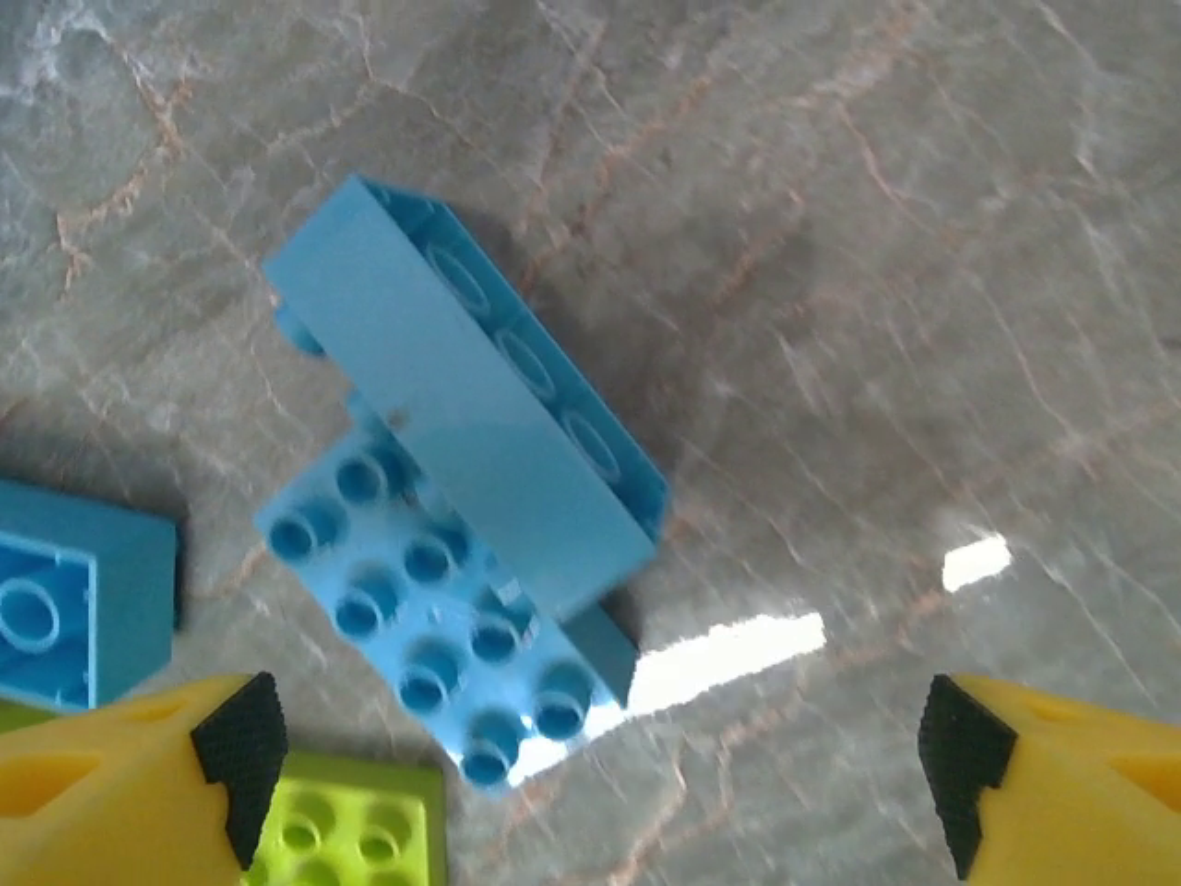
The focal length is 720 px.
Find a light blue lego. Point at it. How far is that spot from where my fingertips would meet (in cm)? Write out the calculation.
Where the fingertips would meet: at (601, 708), depth ≈ 9.3 cm
Light blue lego: at (506, 683), depth ≈ 11.8 cm
Forward = object depth - fingertip depth = 11.8 - 9.3 = 2.5 cm
Right of the fingertips ≈ -1.5 cm
Down from the fingertips ≈ 0.5 cm
Straight-line distance = √(forward² + right² + down²) = √(2.5² + (-1.5)² + 0.5²) = 3.0 cm
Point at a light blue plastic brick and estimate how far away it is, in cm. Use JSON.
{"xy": [87, 567], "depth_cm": 13.0}
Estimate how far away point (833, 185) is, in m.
0.11
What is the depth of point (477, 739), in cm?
11.8
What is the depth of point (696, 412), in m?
0.12
